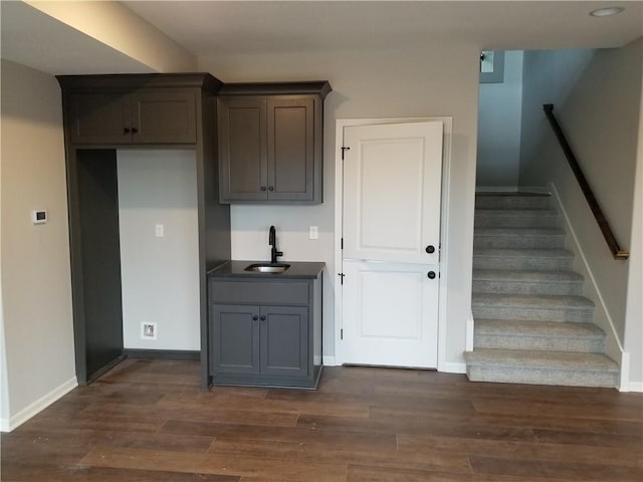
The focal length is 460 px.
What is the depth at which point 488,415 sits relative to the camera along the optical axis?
10.2ft

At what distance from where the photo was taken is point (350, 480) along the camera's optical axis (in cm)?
241

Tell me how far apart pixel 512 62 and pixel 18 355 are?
6.12 m

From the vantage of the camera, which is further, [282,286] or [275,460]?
[282,286]

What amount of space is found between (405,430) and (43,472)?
81.9 inches

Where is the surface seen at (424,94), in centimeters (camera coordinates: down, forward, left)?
(-117, 366, -82)

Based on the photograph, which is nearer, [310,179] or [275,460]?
[275,460]

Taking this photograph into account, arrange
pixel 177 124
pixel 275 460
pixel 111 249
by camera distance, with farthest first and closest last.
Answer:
pixel 111 249, pixel 177 124, pixel 275 460

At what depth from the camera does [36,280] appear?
10.3ft

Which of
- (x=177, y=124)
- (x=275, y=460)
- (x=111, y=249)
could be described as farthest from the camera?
(x=111, y=249)

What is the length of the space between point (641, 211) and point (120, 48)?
3701 millimetres

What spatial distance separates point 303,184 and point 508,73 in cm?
389

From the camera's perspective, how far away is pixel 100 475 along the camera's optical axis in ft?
8.08

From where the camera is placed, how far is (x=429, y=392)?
3473 millimetres

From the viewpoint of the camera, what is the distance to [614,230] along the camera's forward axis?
3.65 m

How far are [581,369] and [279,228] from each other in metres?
2.64

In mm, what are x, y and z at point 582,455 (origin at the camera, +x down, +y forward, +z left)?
(1239, 2654, -1506)

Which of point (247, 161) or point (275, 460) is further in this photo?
point (247, 161)

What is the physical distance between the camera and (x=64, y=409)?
3186 millimetres

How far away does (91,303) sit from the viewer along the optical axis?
3.67 metres

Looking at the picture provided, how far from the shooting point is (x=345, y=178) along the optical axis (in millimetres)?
3760

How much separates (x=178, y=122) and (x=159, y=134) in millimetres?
168

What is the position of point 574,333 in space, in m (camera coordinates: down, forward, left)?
(0.76, 3.77, -2.07)
